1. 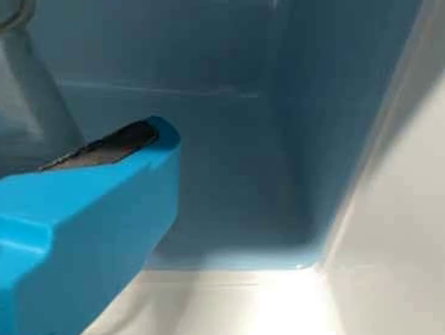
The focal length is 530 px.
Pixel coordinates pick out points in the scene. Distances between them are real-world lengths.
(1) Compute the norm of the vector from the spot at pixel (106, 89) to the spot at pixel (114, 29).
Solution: 34 mm
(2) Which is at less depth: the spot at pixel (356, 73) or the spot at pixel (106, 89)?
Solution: the spot at pixel (356, 73)
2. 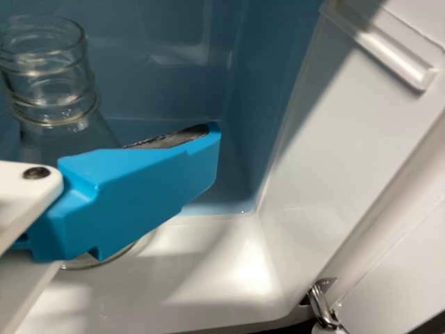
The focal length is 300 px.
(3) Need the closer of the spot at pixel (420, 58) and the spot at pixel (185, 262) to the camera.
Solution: the spot at pixel (420, 58)
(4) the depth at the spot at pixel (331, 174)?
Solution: 140 mm
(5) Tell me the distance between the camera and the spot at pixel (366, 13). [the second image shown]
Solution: 114 mm
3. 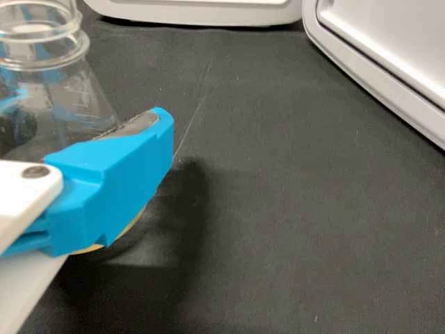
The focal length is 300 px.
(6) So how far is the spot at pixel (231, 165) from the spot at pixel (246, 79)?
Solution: 113 mm
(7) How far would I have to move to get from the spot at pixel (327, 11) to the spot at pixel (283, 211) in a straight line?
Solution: 217 mm
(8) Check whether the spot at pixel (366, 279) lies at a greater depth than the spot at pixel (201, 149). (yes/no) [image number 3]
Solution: no
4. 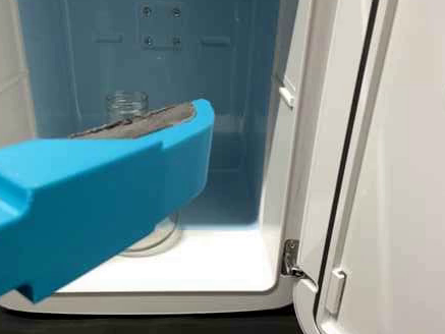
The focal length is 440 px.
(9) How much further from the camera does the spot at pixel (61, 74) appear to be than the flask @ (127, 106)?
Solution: 96 mm
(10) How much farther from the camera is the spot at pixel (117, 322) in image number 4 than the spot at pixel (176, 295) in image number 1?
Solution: 166 mm
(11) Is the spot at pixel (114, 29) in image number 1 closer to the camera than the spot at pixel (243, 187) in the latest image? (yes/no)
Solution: yes
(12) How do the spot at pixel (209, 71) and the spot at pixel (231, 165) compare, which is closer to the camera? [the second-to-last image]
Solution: the spot at pixel (231, 165)
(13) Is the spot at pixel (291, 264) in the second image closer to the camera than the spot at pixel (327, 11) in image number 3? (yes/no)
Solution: yes
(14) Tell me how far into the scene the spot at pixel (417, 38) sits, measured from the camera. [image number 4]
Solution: 226 mm
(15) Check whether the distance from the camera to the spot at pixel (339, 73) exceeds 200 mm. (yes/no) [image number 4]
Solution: yes
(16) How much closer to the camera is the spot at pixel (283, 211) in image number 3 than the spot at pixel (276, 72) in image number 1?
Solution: 105 mm
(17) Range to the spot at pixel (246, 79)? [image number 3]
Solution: 291 mm
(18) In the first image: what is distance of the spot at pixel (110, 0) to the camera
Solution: 270 mm
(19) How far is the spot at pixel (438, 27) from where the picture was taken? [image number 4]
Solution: 216 mm
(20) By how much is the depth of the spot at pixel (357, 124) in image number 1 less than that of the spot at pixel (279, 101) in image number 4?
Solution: 159 mm
